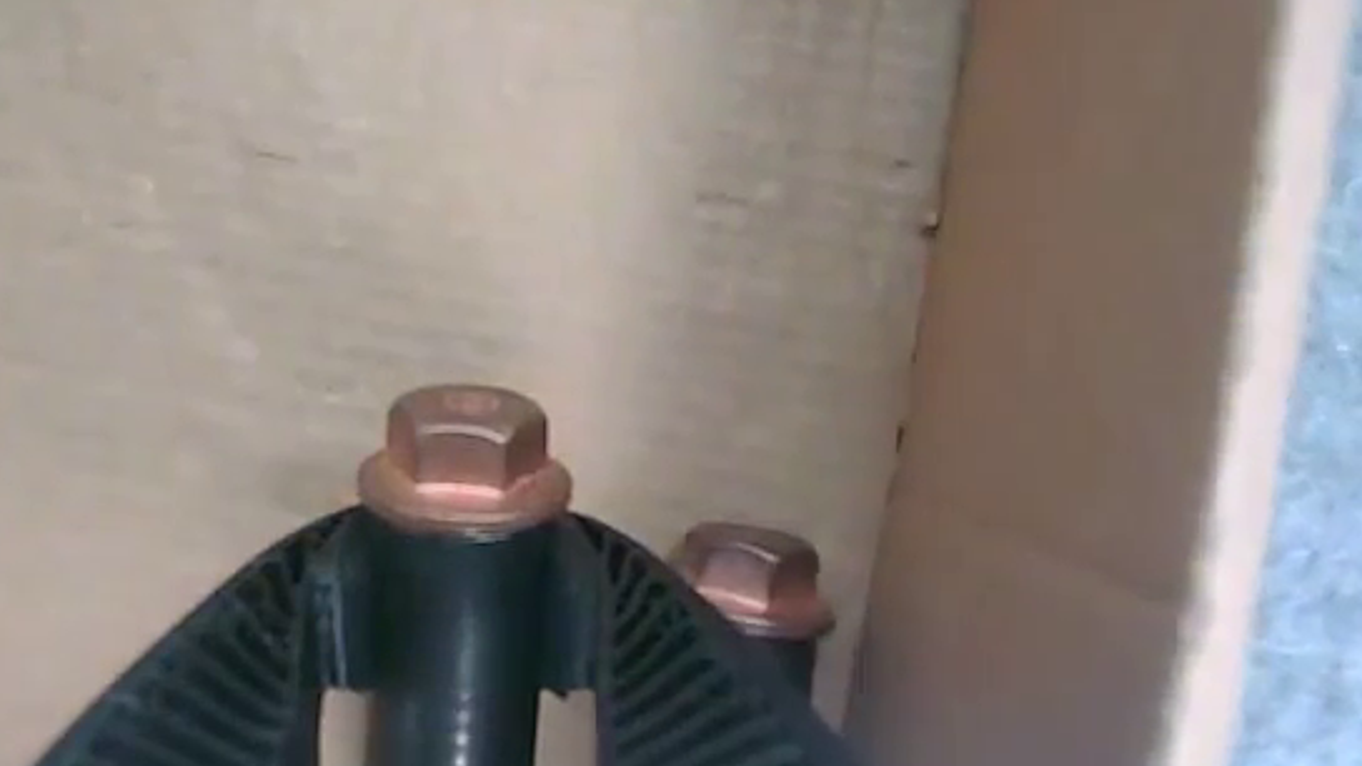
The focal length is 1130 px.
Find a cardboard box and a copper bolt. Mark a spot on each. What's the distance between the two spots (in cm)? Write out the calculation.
Cardboard box: at (256, 83), depth ≈ 15.3 cm
Copper bolt: at (757, 571), depth ≈ 13.8 cm
Difference across the image ≈ 9.1 cm
Depth difference = 15.3 - 13.8 = 1.5 cm
Distance = √(difference across the image² + depth difference²) = √(9.1² + 1.5²) = 9.2 cm
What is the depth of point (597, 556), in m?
0.115
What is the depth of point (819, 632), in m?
0.139
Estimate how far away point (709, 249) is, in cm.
14.9
